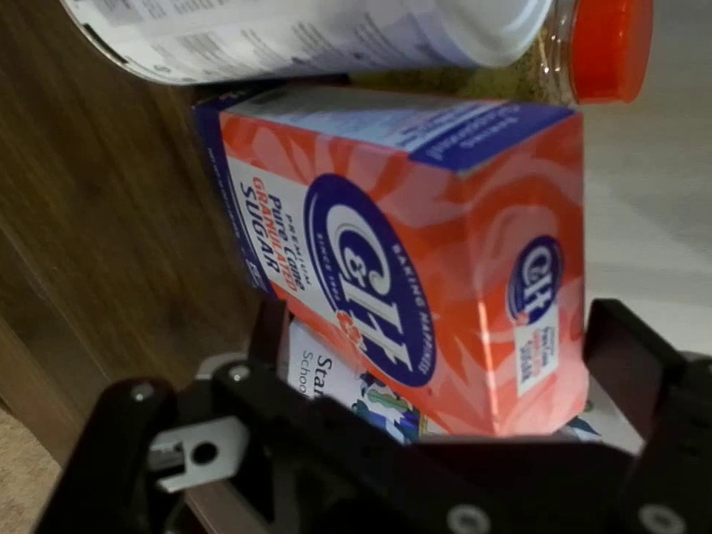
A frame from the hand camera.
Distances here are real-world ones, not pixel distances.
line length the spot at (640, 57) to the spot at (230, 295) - 22.5 cm.
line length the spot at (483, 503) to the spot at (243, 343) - 22.8 cm.
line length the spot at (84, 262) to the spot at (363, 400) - 13.6 cm.
